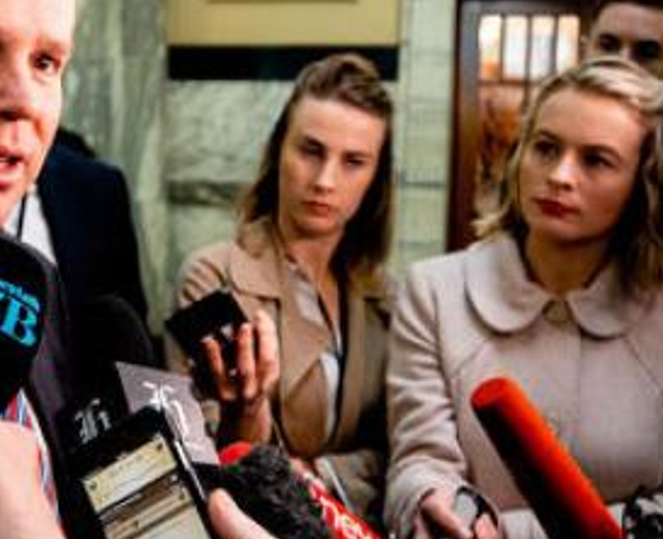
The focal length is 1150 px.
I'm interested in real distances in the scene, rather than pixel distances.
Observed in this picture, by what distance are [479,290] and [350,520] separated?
0.84 meters

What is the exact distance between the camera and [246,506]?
1002 mm

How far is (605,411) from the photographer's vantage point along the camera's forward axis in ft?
6.34

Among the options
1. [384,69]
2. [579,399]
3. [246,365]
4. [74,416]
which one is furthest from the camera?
[384,69]

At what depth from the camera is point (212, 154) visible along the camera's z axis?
6.18 metres

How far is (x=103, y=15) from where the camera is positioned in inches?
233

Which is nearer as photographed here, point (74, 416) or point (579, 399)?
point (74, 416)

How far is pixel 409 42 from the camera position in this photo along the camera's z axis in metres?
6.08

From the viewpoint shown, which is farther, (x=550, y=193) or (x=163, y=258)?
(x=163, y=258)

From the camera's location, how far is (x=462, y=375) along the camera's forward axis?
198cm

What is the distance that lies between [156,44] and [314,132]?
3.79 meters

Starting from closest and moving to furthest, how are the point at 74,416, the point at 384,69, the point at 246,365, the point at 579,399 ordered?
the point at 74,416
the point at 246,365
the point at 579,399
the point at 384,69

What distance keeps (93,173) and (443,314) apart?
33.4 inches

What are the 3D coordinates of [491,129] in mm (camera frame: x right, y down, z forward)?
(816, -723, 6219)

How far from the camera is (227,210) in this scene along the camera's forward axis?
619 centimetres

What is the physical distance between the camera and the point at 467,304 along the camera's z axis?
204cm

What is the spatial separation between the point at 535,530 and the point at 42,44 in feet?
3.29

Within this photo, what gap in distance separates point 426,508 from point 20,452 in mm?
1008

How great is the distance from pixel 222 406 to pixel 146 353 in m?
0.36

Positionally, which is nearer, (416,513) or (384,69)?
(416,513)

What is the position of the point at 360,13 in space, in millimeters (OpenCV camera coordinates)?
(140, -1331, 6134)

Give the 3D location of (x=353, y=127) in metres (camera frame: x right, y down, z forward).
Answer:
(0.04, -0.29, 2.39)

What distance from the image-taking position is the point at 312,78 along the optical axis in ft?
8.05
